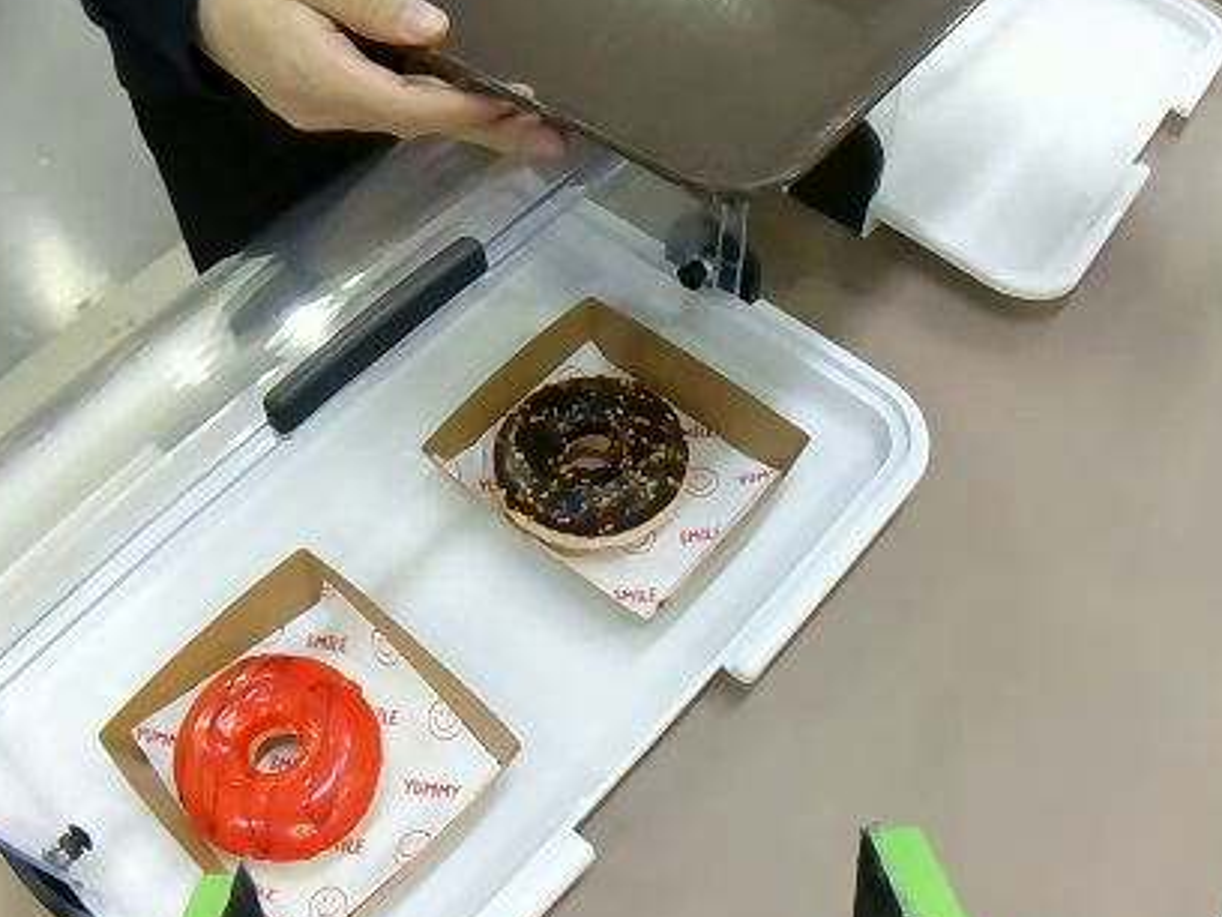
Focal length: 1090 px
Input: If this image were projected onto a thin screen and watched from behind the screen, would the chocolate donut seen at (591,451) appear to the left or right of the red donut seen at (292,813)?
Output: left
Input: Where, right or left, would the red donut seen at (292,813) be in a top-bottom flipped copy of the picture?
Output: left
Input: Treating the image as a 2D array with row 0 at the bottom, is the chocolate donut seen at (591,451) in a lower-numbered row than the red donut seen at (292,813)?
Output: no
